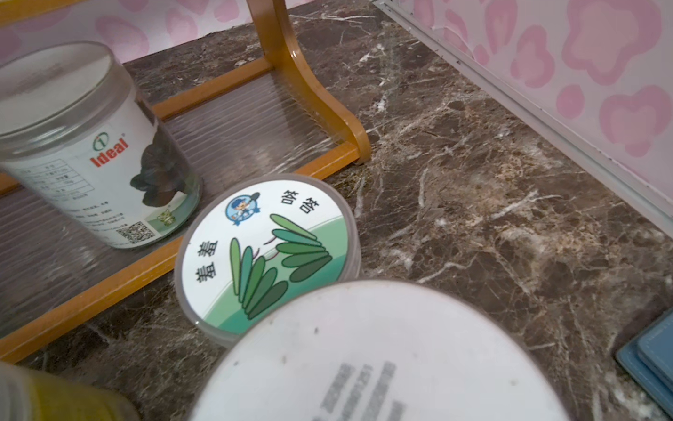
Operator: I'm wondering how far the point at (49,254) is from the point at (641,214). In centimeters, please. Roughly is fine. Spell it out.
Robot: Forty-seven centimetres
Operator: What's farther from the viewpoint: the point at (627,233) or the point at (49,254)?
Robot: The point at (49,254)
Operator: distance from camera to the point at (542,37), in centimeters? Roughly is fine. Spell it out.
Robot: Thirty-five centimetres
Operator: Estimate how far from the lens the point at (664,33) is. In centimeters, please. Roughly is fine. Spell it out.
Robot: Twenty-five centimetres
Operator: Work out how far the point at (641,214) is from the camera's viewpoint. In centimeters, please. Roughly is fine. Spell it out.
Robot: Twenty-two centimetres
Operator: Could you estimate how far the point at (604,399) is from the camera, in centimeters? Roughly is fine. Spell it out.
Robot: Sixteen centimetres
